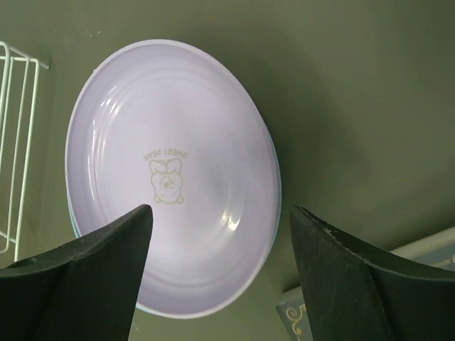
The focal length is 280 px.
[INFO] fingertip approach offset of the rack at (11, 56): 9.4 inches
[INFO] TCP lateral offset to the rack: left by 10.0 inches
